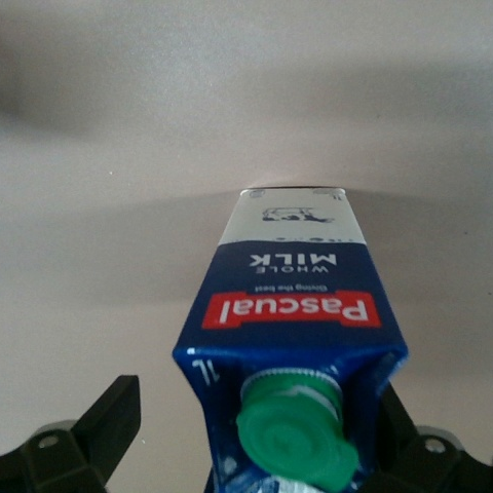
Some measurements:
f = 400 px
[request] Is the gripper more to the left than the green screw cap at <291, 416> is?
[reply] Yes.
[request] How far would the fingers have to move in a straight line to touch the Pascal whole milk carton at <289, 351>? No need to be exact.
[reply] About 6 cm straight-line.
